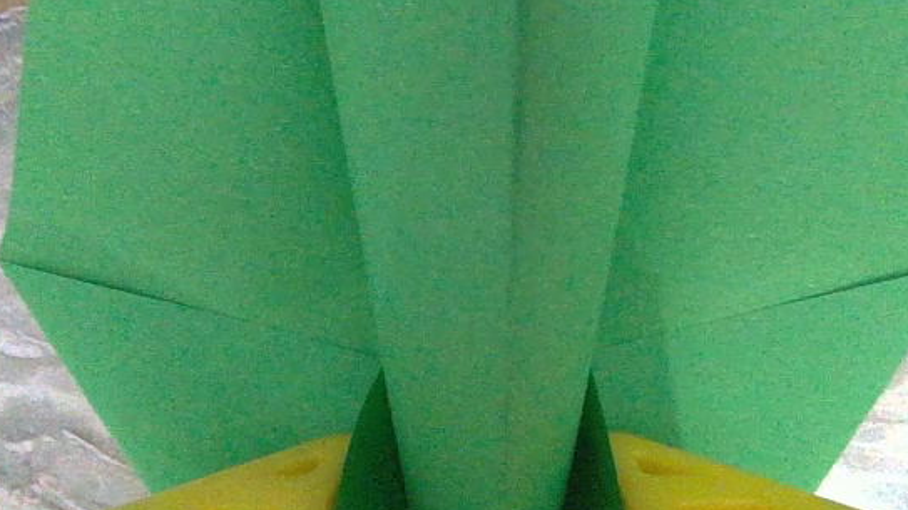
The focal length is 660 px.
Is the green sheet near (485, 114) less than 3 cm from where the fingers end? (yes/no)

no

